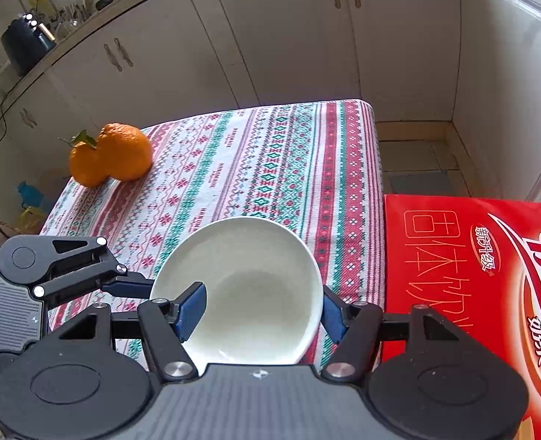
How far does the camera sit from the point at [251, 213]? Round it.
28 cm
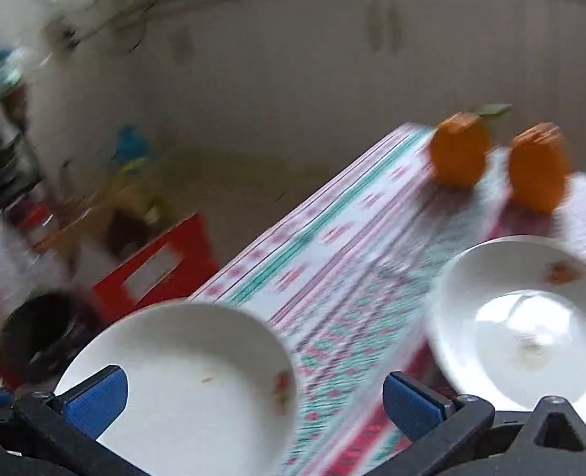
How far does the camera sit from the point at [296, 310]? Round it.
32 cm
